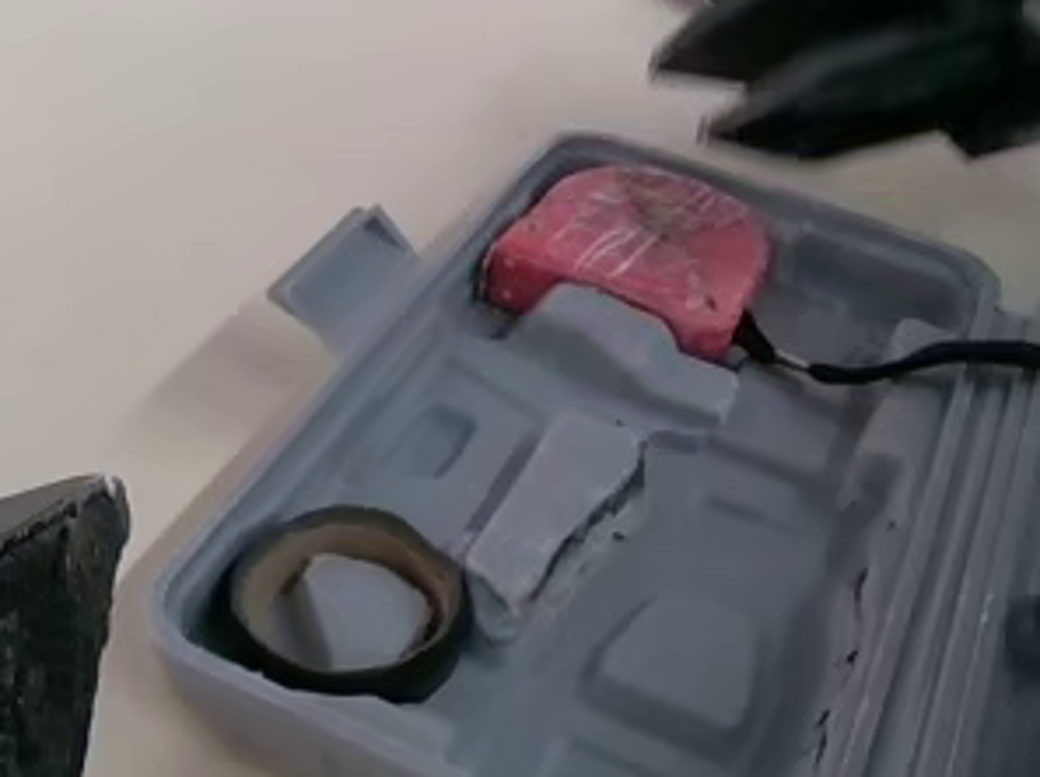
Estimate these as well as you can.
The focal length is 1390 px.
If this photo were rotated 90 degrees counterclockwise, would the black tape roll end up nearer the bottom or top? Bottom.
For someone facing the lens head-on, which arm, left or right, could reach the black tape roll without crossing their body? Right.
